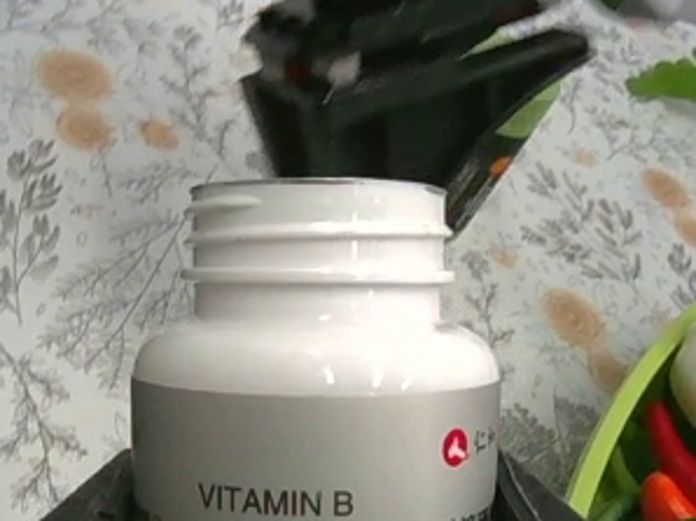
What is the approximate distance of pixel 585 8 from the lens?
79.6cm

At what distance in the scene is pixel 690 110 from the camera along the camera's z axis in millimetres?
748

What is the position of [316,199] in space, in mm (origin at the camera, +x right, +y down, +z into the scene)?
(-4, -7, 109)

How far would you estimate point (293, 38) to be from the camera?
303mm

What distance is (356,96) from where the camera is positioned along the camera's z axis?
11.11 inches

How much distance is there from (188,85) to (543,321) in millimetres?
238

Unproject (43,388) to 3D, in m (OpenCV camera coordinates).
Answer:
(-0.123, 0.052, 0.363)

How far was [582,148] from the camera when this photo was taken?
64.7cm

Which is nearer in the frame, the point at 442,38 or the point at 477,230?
the point at 442,38

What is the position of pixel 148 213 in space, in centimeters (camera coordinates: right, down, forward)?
(-9.7, -2.2, 44.8)

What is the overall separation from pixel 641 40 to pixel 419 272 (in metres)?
0.75

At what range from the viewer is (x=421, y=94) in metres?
0.29

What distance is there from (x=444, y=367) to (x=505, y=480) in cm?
2.6

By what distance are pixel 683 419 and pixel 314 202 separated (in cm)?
33.5

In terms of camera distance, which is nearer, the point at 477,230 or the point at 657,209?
the point at 477,230

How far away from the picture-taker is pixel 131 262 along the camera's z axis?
1.392 ft

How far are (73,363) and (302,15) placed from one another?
6.70 inches

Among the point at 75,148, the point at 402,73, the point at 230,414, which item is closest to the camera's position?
the point at 230,414

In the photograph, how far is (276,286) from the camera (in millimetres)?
110

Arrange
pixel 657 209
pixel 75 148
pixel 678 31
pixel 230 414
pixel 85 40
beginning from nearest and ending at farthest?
pixel 230 414 → pixel 75 148 → pixel 85 40 → pixel 657 209 → pixel 678 31

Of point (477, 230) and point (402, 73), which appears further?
point (477, 230)

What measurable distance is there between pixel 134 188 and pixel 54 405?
0.440 ft

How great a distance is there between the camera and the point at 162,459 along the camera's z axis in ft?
0.36
